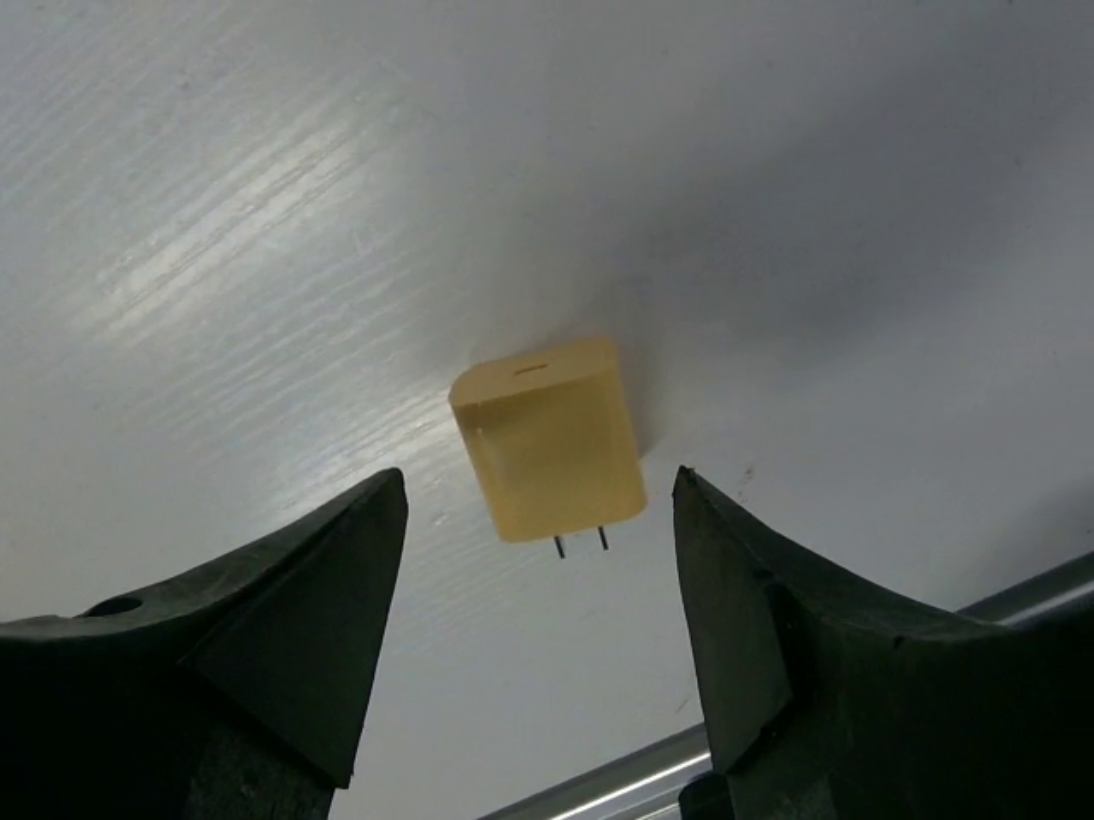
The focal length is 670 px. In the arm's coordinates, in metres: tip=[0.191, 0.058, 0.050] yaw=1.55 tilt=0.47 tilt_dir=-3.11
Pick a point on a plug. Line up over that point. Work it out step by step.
Plug: pixel (547, 439)
Going straight down, the gripper lands at: (541, 457)
Offset right in the picture ≈ 0.001 m
Offset up in the picture ≈ 0.004 m
Picture right, in the arm's axes = (cos(yaw), sin(yaw)) = (cos(1.55), sin(1.55)) = (0.021, 1.000)
Picture up, in the arm's axes = (-sin(yaw), cos(yaw)) = (-1.000, 0.021)
Move = offset right × picture right + offset up × picture up = 0.001 × (0.021, 1.000) + 0.004 × (-1.000, 0.021) = (-0.004, 0.001) m
New position = tip + move = (0.191, 0.058) + (-0.004, 0.001) = (0.187, 0.059) m
Distance to move = √((-0.004)² + 0.001²) = 0.004 m
Already lined up (within 0.02 m)? 0.004 < 0.02, so yes
